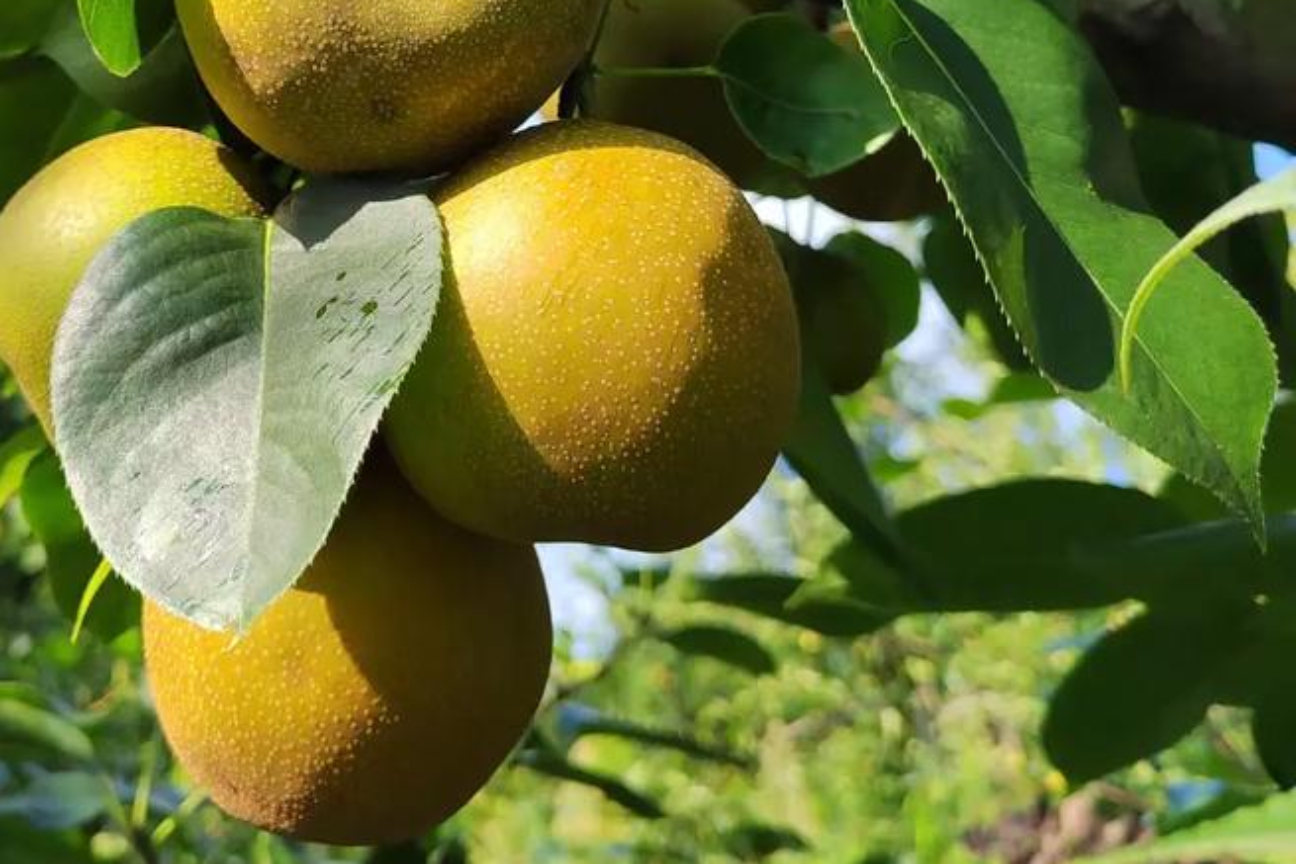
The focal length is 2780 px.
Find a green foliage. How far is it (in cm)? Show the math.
Pixel: (238, 384)
Edge pixels: (123, 574), (359, 190)
Apparent size = √((359 − 123)² + (574 − 190)²) = 451 px
Real size ≈ 7.0 cm
Distance from the camera = focal length × real size / apparent size = 2780 × 7.0 / 451 = 43.1 cm
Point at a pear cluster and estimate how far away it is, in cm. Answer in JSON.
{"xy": [408, 66], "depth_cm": 46.0}
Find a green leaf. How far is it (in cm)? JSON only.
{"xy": [1061, 210], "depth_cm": 46.4}
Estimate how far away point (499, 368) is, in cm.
44.0
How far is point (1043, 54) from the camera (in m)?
0.489
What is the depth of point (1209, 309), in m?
0.453
